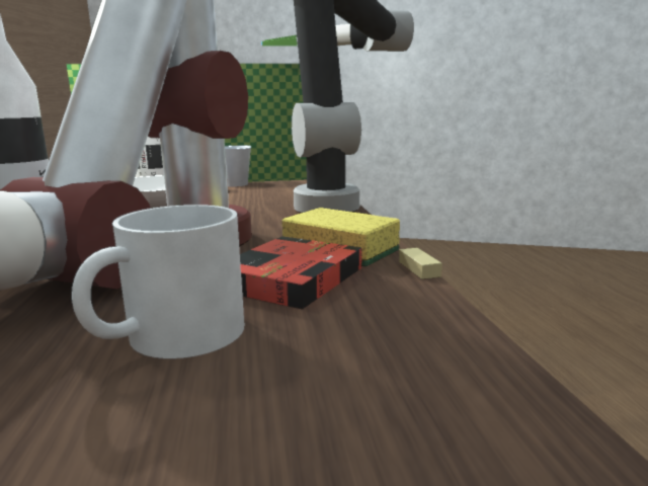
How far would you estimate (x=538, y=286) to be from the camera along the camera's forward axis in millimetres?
2662

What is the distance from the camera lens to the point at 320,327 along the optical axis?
367mm

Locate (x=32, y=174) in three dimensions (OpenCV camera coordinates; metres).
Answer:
(-0.350, -0.082, 0.588)

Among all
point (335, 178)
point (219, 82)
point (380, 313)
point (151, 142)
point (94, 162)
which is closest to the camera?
point (380, 313)

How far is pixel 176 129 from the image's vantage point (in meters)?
0.531

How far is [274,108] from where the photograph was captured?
45.45 inches

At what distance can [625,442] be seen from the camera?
239 mm

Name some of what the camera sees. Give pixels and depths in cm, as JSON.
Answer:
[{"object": "cup", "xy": [237, 165], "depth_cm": 97.1}, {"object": "box", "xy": [296, 270], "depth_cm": 42.1}, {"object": "sponge", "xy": [347, 231], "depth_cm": 50.1}, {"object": "block", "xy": [420, 263], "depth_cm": 46.1}]

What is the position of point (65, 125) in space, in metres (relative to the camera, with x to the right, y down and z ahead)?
(-0.227, -0.103, 0.428)

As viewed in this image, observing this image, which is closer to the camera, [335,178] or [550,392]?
[550,392]

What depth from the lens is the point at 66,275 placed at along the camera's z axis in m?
0.408

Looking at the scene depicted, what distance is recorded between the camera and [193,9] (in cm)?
50.2

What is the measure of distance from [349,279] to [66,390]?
25.3 cm

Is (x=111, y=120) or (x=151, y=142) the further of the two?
(x=151, y=142)

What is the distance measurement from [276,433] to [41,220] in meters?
0.247

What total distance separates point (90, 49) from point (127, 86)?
5.0 centimetres

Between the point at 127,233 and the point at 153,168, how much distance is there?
65.1cm

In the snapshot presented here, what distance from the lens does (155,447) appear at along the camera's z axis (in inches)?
9.52
